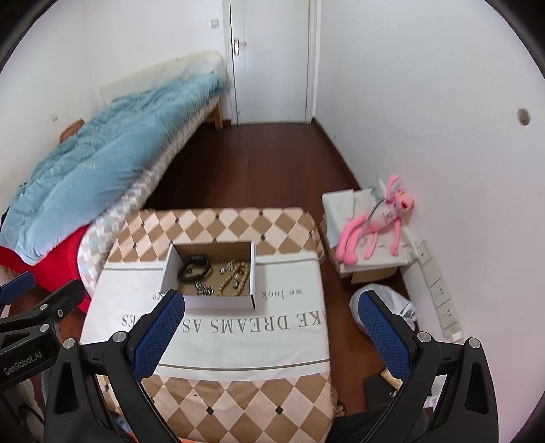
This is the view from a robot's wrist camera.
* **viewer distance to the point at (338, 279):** 36.3 inches
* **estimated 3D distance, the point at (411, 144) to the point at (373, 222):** 14.9 inches
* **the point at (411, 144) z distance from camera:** 26.0 inches
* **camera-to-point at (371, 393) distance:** 21.9 inches
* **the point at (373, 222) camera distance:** 32.2 inches
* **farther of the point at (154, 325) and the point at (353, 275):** the point at (353, 275)
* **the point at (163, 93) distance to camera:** 55.0 inches
